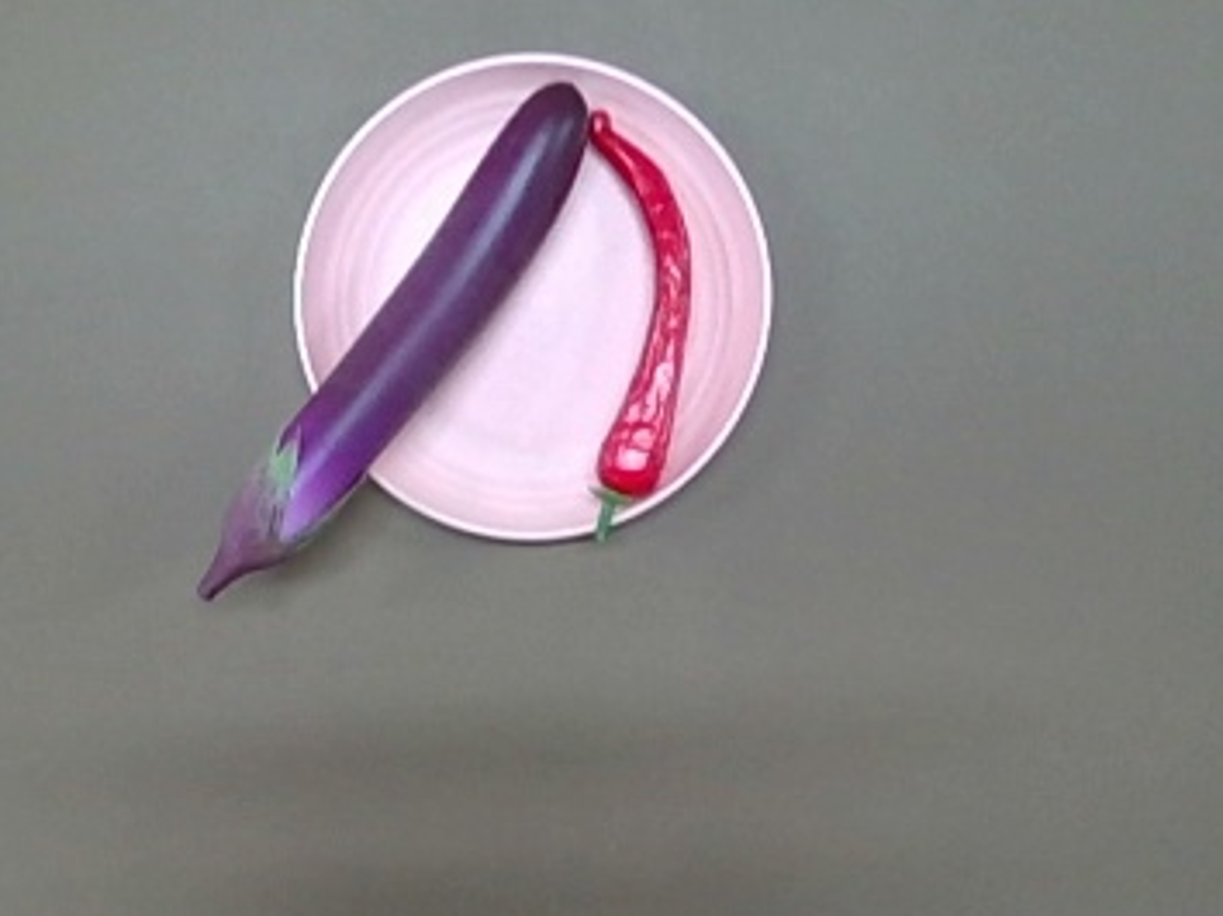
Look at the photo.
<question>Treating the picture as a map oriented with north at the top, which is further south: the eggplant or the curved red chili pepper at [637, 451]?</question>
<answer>the curved red chili pepper</answer>
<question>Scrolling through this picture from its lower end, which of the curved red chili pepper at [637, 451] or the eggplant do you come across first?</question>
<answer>the curved red chili pepper</answer>
